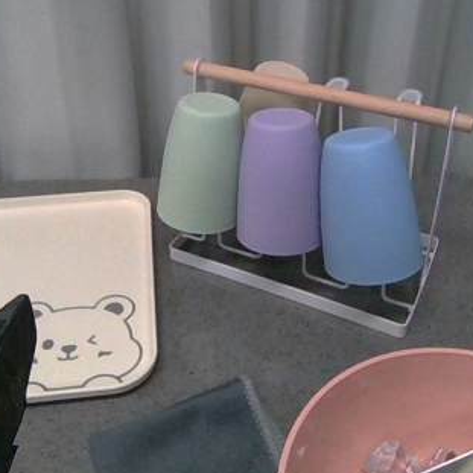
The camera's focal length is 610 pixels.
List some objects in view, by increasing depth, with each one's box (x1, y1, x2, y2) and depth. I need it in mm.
- blue cup: [319, 128, 424, 286], 440 mm
- purple cup: [237, 108, 321, 257], 459 mm
- green cup: [157, 91, 243, 234], 488 mm
- beige cup: [239, 61, 313, 126], 535 mm

